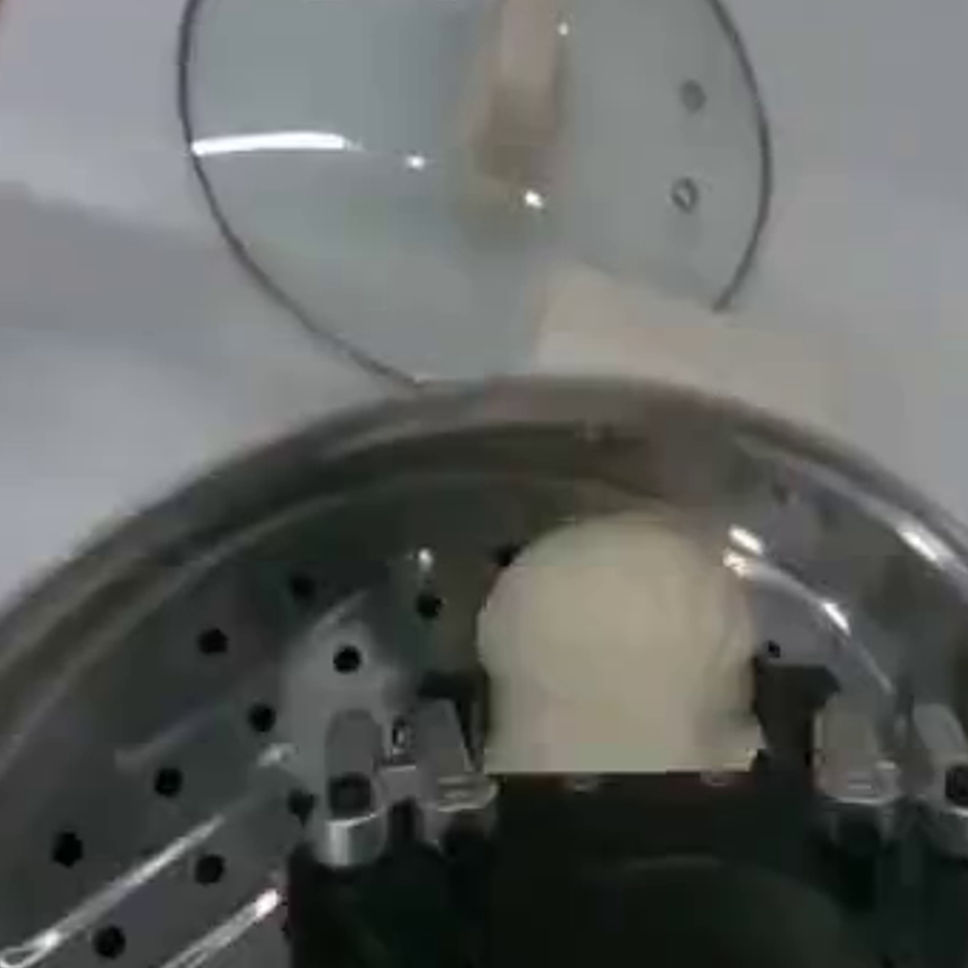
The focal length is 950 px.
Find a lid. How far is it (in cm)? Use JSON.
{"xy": [471, 95], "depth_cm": 40.4}
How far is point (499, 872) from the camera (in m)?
0.119
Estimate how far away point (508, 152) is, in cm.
41.5
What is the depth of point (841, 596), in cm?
25.4
